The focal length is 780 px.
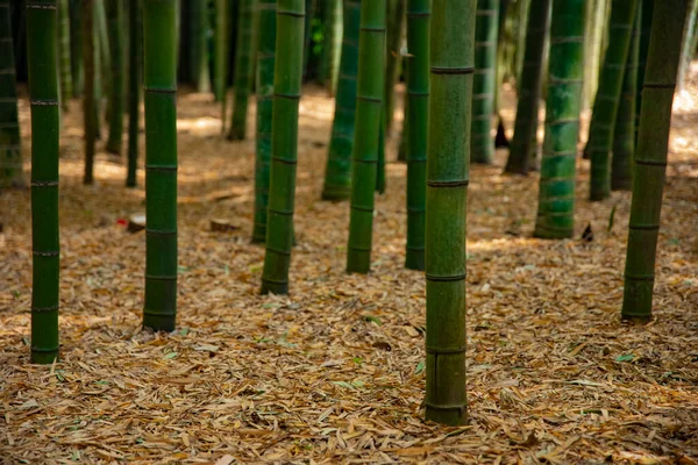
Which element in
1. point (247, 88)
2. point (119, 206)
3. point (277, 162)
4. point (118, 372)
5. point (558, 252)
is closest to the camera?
point (118, 372)

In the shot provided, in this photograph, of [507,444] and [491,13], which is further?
[491,13]

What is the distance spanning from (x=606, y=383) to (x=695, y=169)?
15.0 feet

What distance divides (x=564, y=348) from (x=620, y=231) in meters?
2.04

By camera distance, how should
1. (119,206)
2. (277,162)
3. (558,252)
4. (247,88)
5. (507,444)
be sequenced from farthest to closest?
(247,88) → (119,206) → (558,252) → (277,162) → (507,444)

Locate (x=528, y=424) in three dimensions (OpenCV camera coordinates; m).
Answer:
(0.54, 0.58, 2.33)

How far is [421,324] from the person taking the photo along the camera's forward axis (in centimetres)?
338

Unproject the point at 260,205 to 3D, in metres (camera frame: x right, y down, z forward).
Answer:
(-0.53, -0.16, 4.66)

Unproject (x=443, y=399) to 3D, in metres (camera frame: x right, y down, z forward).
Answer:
(0.28, 0.50, 2.32)

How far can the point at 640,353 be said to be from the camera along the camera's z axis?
9.32 ft

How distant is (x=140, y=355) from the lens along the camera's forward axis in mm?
3023

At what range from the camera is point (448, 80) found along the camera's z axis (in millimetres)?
2154

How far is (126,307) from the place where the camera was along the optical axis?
3.69 metres

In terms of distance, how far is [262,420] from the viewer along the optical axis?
8.11 ft

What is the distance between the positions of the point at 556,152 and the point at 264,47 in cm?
182

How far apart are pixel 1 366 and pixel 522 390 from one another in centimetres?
187

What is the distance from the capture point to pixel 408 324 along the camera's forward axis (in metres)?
3.37

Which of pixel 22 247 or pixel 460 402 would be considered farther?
pixel 22 247

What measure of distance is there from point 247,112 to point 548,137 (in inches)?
214

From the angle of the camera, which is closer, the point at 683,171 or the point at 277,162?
the point at 277,162

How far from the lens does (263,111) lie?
4602 millimetres

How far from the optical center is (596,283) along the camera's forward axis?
381 centimetres

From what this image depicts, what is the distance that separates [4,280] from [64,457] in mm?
2156
